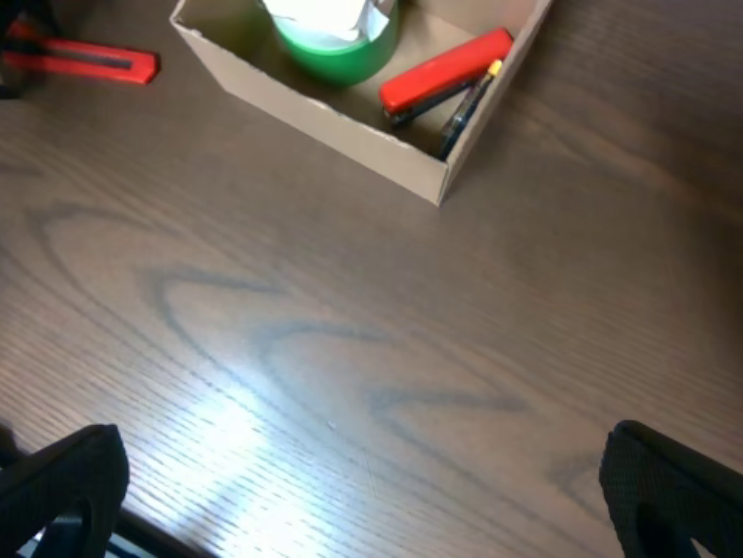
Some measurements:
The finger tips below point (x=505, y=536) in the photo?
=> no
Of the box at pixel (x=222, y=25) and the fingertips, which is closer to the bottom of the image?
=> the fingertips
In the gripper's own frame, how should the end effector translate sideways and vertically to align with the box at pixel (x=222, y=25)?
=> left by 9.6 centimetres, up by 8.5 centimetres
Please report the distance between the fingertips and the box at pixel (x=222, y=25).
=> ~33.2 centimetres
